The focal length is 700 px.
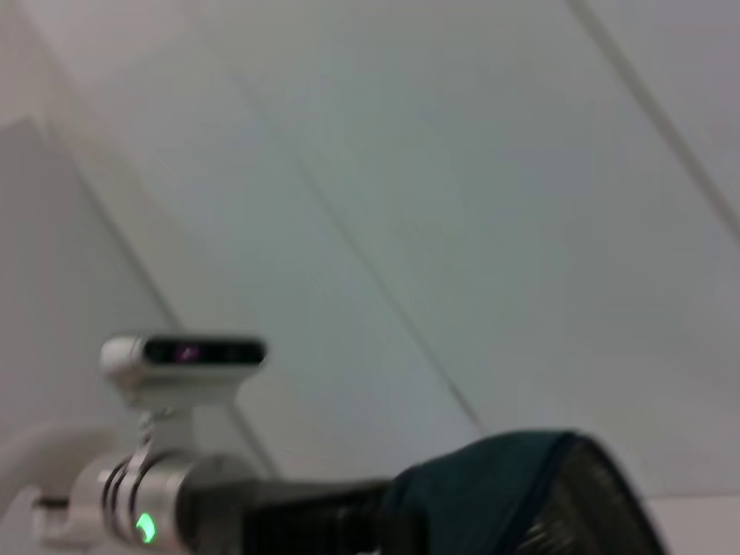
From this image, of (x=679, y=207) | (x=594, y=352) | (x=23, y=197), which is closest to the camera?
(x=679, y=207)

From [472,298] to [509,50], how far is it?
22.8cm

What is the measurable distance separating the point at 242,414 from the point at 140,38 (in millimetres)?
657

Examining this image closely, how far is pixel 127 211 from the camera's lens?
1.11 metres

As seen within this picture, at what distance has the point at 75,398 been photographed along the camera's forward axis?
1.14 meters

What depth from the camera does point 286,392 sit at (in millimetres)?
1024

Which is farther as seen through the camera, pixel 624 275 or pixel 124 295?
pixel 124 295

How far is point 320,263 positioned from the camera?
30.46 inches

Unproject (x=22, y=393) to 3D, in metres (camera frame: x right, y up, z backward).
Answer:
(-0.559, -0.180, -1.114)

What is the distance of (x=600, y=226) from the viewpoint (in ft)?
1.59

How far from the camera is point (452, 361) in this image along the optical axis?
2.254ft

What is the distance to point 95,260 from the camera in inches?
47.28

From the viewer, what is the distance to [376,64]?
55.6 centimetres

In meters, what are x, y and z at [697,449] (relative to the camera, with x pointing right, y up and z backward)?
(0.236, -0.125, -0.521)

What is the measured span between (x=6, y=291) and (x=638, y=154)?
1035 millimetres

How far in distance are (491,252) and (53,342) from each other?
2.802ft

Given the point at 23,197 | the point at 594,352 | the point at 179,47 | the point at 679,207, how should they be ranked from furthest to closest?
the point at 23,197 → the point at 179,47 → the point at 594,352 → the point at 679,207

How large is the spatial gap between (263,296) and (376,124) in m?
0.39

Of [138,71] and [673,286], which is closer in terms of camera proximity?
[673,286]

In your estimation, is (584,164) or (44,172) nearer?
(584,164)

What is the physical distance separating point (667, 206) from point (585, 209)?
0.06 metres

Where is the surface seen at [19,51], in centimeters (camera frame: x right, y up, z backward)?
(-55.5, 35.4, -109.4)

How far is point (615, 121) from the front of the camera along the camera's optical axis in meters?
0.44
